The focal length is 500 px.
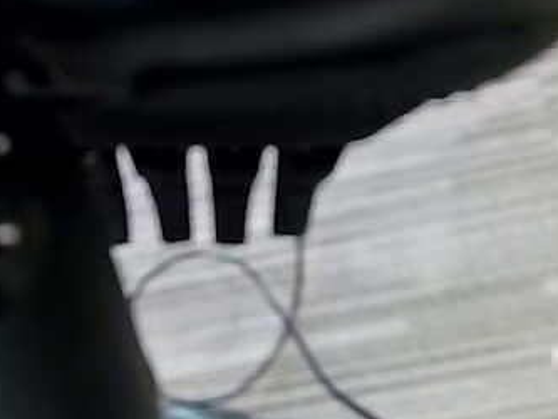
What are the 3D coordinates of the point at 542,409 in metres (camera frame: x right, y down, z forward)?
(0.295, 0.227, 0.585)

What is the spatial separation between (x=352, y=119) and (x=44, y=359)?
0.05 metres

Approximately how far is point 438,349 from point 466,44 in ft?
1.91

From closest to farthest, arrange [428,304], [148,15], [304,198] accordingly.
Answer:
[148,15] → [304,198] → [428,304]

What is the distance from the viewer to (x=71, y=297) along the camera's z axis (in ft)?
0.21

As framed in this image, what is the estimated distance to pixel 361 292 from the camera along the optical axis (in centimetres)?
59.2

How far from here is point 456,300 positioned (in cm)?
59.7

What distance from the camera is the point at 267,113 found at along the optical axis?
0.212ft

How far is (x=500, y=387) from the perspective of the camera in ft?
1.92

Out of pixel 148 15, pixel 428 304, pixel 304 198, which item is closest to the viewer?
pixel 148 15

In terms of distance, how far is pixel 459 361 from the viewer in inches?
23.12

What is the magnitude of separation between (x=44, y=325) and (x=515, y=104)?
0.66 m

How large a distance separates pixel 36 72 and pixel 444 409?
61.6 cm

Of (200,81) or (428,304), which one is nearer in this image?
(200,81)

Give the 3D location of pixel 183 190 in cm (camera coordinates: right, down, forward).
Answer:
(-2.2, -0.5, 11.6)

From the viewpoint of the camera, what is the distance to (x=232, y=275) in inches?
23.15

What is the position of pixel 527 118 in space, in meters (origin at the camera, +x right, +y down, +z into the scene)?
(0.285, -0.104, 0.630)

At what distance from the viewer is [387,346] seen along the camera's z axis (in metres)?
0.58

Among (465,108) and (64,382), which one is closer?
(64,382)

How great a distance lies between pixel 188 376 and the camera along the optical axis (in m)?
0.57

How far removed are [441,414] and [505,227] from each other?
0.745ft

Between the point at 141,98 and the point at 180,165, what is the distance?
0.04 m

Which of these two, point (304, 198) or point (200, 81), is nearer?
point (200, 81)
